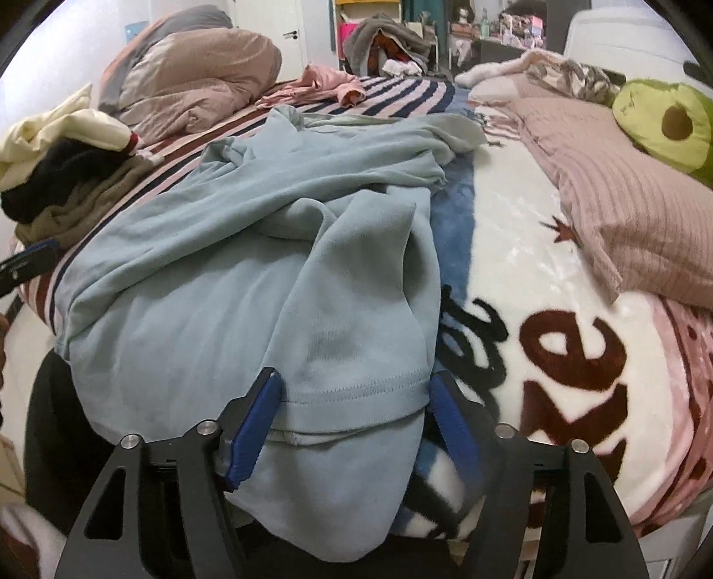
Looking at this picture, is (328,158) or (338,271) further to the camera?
(328,158)

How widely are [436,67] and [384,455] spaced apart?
239.5 cm

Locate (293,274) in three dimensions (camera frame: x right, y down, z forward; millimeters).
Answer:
(-37, -9, 162)

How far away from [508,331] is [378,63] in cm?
213.3

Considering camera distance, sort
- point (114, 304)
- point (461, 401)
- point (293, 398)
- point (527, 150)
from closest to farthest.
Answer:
point (461, 401) → point (293, 398) → point (114, 304) → point (527, 150)

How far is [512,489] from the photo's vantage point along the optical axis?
4.7 centimetres

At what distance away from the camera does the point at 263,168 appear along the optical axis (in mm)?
203

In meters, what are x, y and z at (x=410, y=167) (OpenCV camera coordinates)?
(0.041, -0.094, 0.198)

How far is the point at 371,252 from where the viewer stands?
133 millimetres

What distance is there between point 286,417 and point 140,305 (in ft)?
0.421

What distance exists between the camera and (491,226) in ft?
0.655

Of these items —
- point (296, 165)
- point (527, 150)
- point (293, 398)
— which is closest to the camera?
point (293, 398)

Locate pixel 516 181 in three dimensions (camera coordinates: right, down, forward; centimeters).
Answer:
(17.7, -12.1, 25.8)

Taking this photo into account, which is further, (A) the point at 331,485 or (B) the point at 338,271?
(B) the point at 338,271

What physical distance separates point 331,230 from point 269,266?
0.055 meters

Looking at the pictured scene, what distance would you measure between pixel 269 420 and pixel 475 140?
335mm

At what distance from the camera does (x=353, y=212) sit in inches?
5.36

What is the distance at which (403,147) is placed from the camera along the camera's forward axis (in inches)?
7.96

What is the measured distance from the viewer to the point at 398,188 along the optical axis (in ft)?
0.600

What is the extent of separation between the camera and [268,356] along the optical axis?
4.59 inches

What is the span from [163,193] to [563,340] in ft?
1.020

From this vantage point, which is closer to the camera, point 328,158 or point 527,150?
point 328,158

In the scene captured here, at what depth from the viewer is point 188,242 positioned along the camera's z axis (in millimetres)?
155
